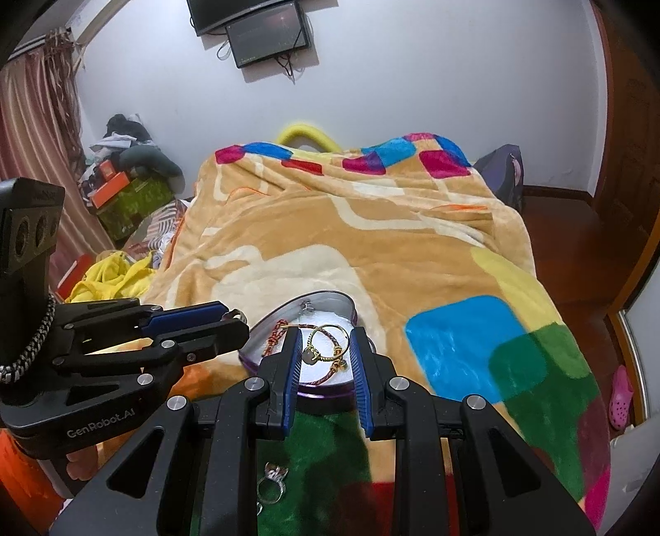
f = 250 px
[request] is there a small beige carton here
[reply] No.
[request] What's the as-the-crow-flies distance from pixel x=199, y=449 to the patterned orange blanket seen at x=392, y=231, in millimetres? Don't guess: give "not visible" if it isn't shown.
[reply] Roughly 292 mm.
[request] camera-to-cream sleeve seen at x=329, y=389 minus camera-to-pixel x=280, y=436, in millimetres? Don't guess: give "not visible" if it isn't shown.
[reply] not visible
